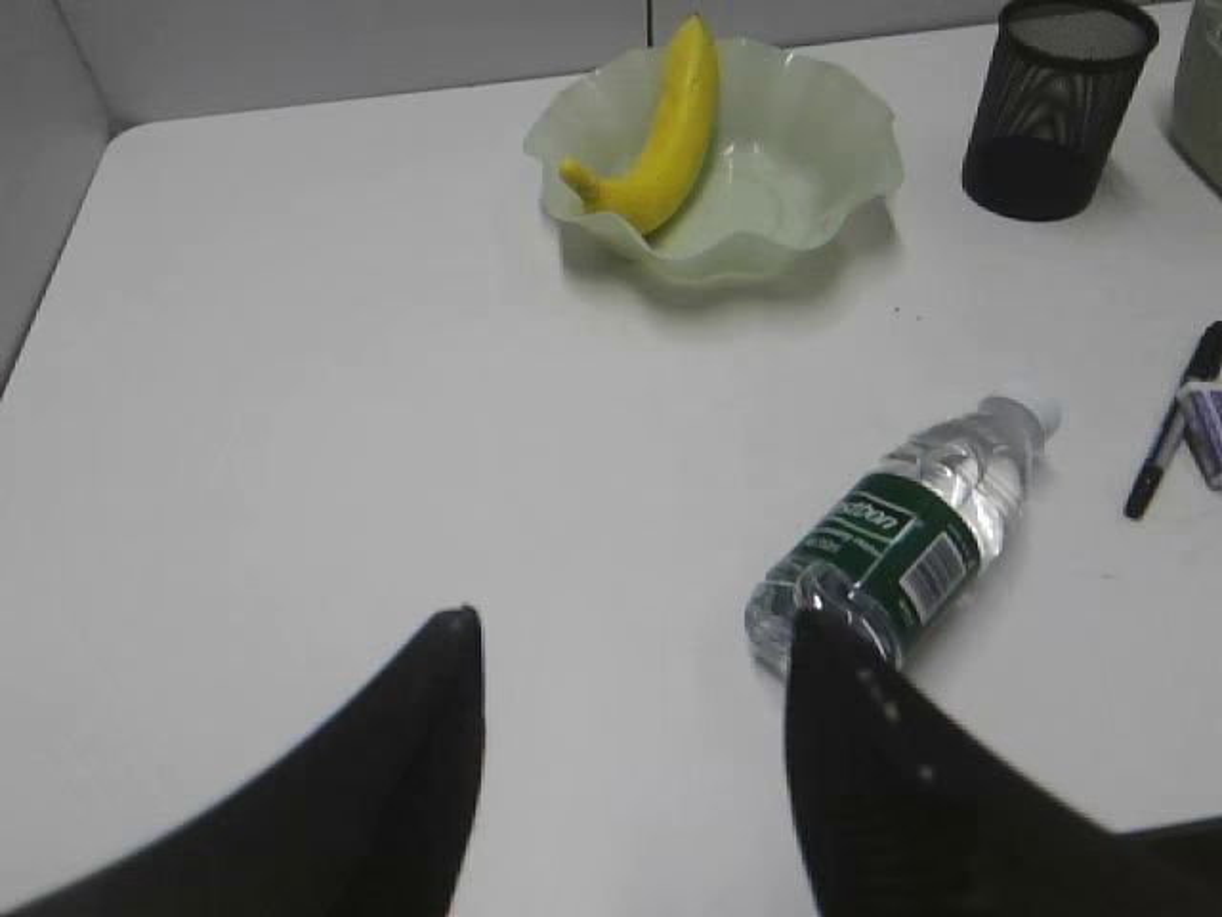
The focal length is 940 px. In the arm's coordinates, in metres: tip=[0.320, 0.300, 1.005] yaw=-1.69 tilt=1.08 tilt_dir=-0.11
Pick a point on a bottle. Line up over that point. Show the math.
Bottle: at (917, 535)
Spot straight below the gripper: below the image
Offset right in the image: about 0.107 m
Offset up in the image: about 0.148 m
Image right, in the arm's axes = (cos(yaw), sin(yaw)) = (cos(-1.69), sin(-1.69)) = (-0.119, -0.993)
Image up, in the arm's axes = (-sin(yaw), cos(yaw)) = (0.993, -0.119)
Move = offset right * image right + offset up * image up = 0.107 * (-0.119, -0.993) + 0.148 * (0.993, -0.119) = (0.134, -0.124) m
Goal = tip + move = (0.320, 0.300) + (0.134, -0.124) = (0.454, 0.176) m
Distance to move = sqrt(0.134^2 + (-0.124)^2) = 0.183 m
Lined up to begin with (within 0.02 m)? 0.183 >= 0.02, so no
